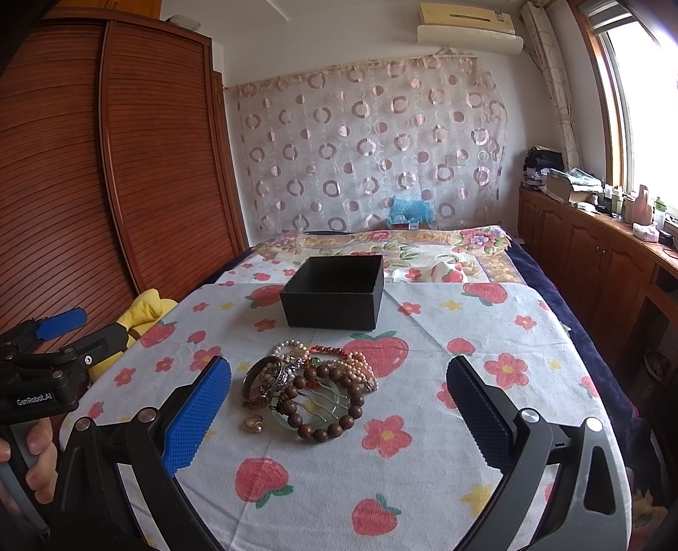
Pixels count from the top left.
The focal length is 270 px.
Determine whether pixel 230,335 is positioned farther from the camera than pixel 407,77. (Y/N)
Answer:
N
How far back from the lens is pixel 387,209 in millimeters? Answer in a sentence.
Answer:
It's about 2147 millimetres away.
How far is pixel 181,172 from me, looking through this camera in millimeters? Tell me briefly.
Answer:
Roughly 996 millimetres.
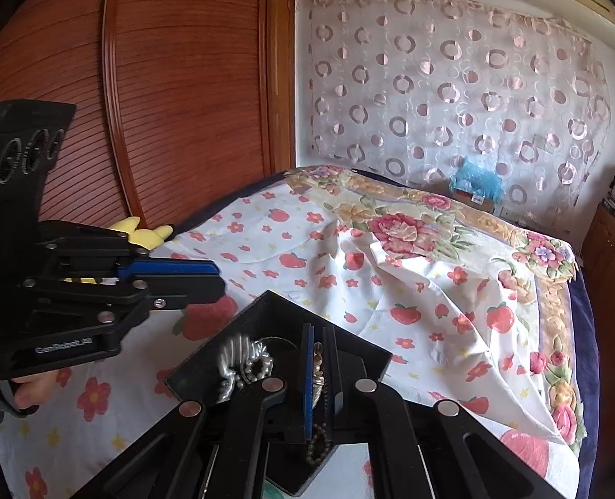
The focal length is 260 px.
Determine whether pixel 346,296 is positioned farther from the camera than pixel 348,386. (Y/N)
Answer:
Y
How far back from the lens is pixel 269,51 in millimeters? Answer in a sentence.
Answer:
It's about 958 millimetres away.
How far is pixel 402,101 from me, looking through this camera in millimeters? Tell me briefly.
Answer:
Roughly 1544 millimetres.
